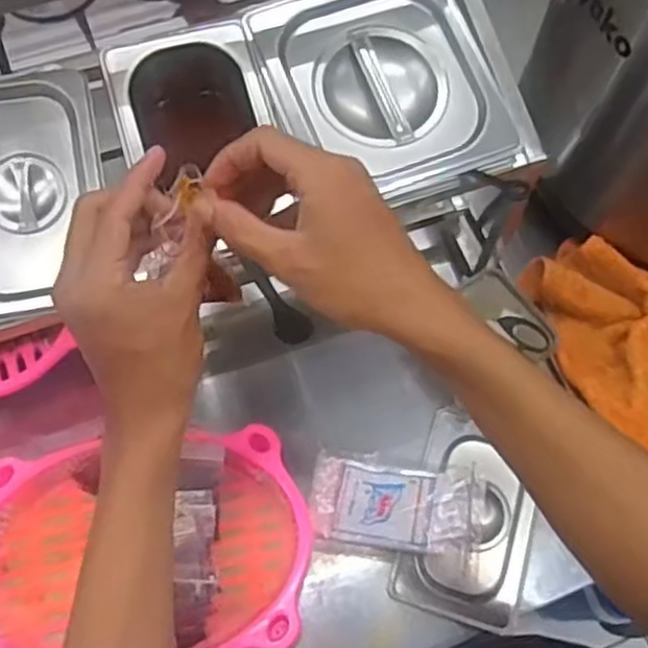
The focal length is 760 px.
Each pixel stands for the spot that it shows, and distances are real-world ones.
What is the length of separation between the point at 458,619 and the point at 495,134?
41.1cm

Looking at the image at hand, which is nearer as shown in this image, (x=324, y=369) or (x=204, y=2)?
(x=324, y=369)

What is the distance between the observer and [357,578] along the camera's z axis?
67.8cm

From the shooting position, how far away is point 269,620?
0.632 meters

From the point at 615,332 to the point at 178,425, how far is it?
49.6 cm

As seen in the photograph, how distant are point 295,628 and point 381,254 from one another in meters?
0.388

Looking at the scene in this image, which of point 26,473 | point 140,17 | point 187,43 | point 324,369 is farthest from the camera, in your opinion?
point 140,17

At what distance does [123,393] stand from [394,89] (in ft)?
1.068

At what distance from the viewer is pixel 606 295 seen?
747 millimetres

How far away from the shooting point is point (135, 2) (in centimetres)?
209.3

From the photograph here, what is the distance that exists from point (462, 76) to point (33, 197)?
0.332 metres

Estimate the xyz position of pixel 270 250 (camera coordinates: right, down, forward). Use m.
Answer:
(-0.026, -0.036, 0.379)

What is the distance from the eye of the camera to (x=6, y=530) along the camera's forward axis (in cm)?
68.4

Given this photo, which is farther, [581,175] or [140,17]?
[140,17]

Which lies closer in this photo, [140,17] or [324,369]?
[324,369]

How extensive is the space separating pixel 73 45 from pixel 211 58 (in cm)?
170.2

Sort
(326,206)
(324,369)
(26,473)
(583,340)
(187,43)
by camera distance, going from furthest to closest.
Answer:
(324,369), (583,340), (26,473), (187,43), (326,206)

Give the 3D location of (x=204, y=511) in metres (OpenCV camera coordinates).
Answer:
(-0.099, 0.154, 0.636)

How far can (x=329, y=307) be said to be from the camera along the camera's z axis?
383 millimetres

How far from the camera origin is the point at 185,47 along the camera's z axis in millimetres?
569

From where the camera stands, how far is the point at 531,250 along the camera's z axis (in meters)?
0.828

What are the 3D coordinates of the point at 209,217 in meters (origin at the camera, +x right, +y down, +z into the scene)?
(-0.060, -0.055, 0.397)

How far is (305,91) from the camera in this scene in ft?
1.876
